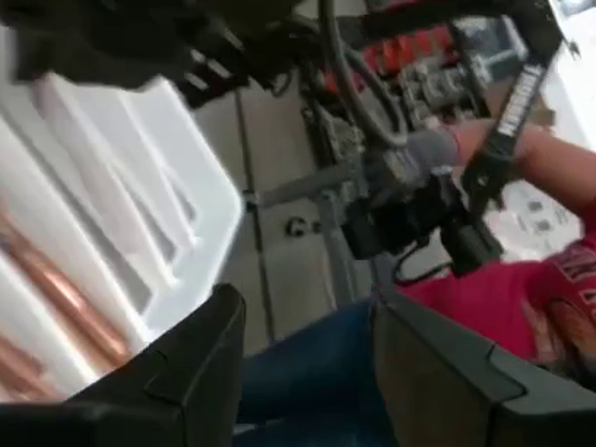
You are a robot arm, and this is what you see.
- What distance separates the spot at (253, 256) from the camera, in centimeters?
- Roughly 223.0 cm
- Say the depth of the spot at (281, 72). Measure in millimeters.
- Roughly 750 mm
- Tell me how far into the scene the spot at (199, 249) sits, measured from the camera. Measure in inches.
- Roughly 17.2 in
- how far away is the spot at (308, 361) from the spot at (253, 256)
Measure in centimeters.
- Roughly 139.2 cm
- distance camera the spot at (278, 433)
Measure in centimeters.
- Roughly 85.6 cm
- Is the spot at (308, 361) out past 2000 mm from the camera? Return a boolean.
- False
